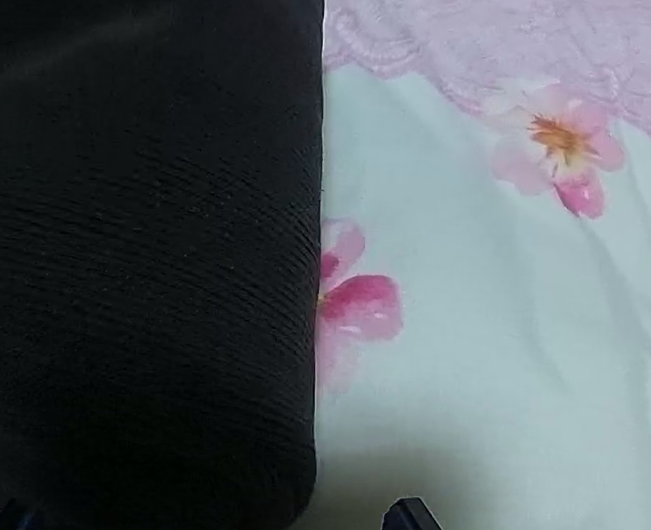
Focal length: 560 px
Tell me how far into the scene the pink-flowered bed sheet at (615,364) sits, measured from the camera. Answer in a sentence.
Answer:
Seen from the camera, the pink-flowered bed sheet at (615,364) lies at a depth of 160 millimeters.
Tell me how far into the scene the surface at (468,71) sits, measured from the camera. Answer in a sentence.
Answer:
Seen from the camera, the surface at (468,71) lies at a depth of 200 millimeters.
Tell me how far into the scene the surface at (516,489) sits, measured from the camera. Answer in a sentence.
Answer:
Seen from the camera, the surface at (516,489) lies at a depth of 144 millimeters.
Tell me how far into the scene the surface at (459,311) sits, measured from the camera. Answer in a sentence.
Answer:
Seen from the camera, the surface at (459,311) lies at a depth of 162 millimeters.
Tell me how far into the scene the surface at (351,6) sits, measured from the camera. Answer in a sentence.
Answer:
Seen from the camera, the surface at (351,6) lies at a depth of 207 millimeters.
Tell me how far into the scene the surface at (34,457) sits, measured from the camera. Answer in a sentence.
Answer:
Seen from the camera, the surface at (34,457) lies at a depth of 82 millimeters.
